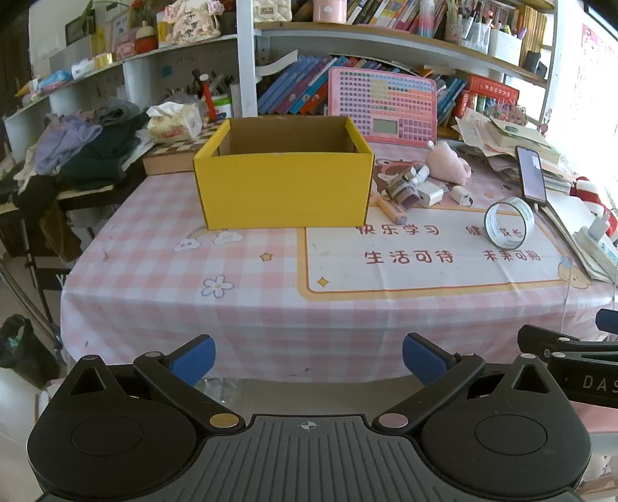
The z-distance from the camera to the surface at [167, 226] is 434 mm.
From where the picture was taken, the surface at [295, 338] is about 348 mm away.
Of the surface at [380, 90] and the surface at [284, 141], the one nearer the lens is the surface at [284, 141].
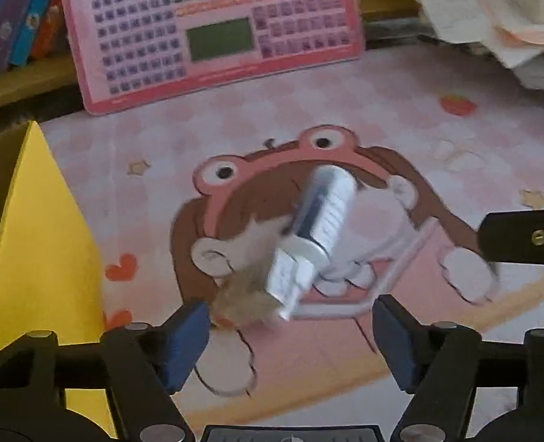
The z-distance from the camera to the surface at [70, 10] is 402 mm.
From where the picture was taken, the surface at [457, 128] is about 379 mm away.
Of the surface at [359, 312] and the surface at [78, 372], the one nearer the lens is the surface at [78, 372].
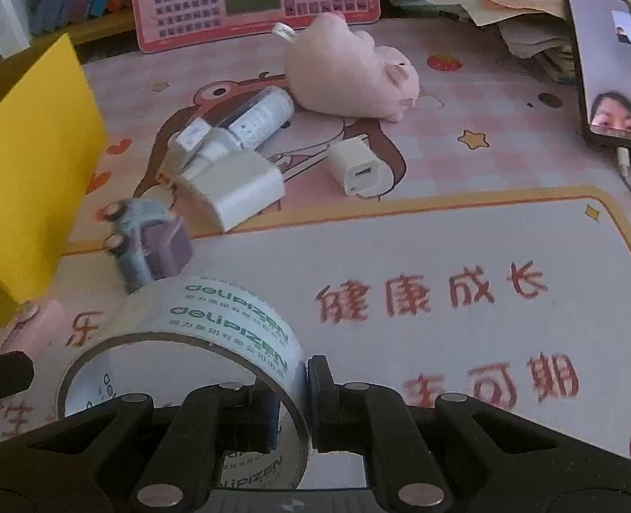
The z-distance from the camera to the surface at [113, 27] is 532 mm.
From where the picture was taken, the surface at [13, 255] is about 237 mm away.
Of the surface at [33, 5] and the surface at [264, 294], the one nearer the lens is the surface at [264, 294].
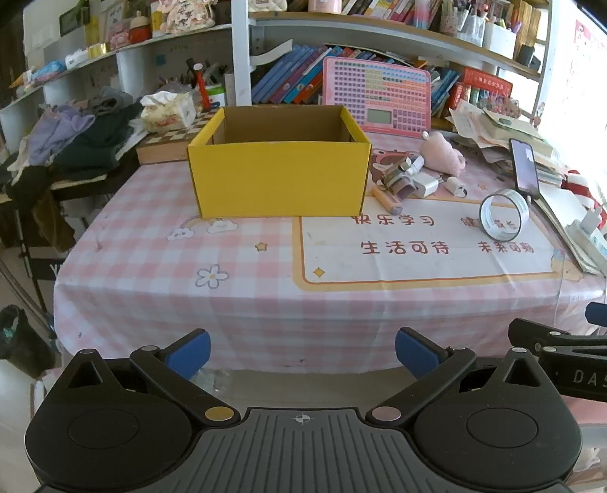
The z-distance from the camera to the surface at [524, 284] is 332 mm.
From where the picture was taken, the surface at [365, 275] is about 341 mm away.
Of the surface at [273, 227] and the surface at [351, 71], the one nearer the lens is the surface at [273, 227].
